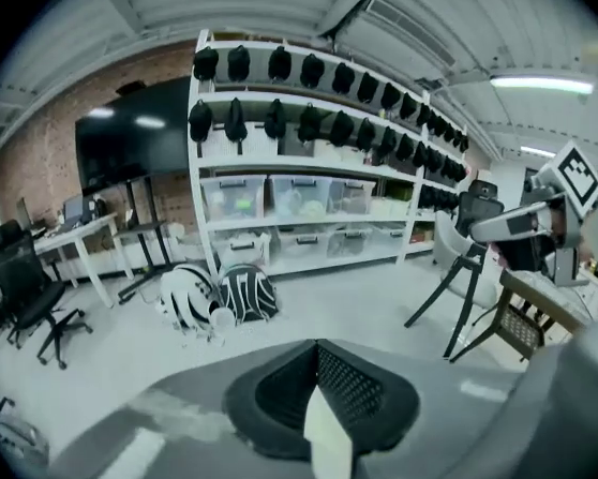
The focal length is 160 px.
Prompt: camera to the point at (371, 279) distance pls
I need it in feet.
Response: 4.7 ft

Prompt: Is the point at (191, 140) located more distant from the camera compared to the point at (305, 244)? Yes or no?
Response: No

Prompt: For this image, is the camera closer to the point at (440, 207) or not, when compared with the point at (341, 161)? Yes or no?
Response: No

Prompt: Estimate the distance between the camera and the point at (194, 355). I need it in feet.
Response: 2.3 ft

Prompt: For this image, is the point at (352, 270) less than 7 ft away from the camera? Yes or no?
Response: Yes

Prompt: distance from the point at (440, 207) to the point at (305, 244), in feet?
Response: 5.9 ft

